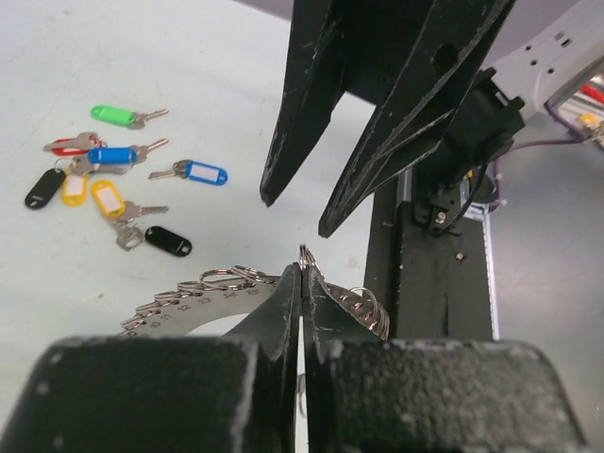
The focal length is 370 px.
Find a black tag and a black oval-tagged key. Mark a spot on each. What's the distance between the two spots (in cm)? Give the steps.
Black tag: at (47, 186), depth ~ 36.2 cm
Black oval-tagged key: at (158, 236), depth ~ 37.0 cm
Gap in the image plane ~ 11.9 cm
Depth gap = 37.0 - 36.2 = 0.8 cm
Total distance = sqrt(gap in the image plane**2 + depth gap**2) = sqrt(11.9**2 + 0.8**2) = 11.9 cm
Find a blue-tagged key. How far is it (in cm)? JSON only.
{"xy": [200, 172], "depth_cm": 42.0}
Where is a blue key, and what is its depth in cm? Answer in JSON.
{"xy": [109, 156], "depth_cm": 39.3}
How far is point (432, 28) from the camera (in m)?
0.12
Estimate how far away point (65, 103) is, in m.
0.42
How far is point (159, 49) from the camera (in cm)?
50.6
